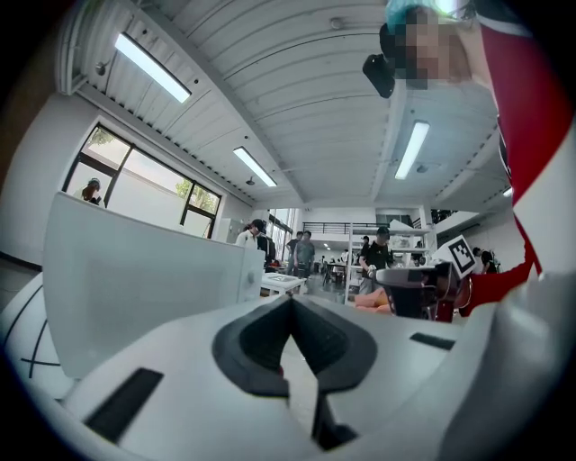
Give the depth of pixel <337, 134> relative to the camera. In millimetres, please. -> Approximately 1826 mm
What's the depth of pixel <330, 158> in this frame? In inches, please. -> Approximately 95.1 in
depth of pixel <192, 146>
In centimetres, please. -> Approximately 221.2 cm
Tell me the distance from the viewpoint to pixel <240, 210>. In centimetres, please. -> Approximately 443.0 cm
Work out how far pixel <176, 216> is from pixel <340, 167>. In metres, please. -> Approximately 3.841 m
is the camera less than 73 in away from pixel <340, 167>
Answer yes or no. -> No
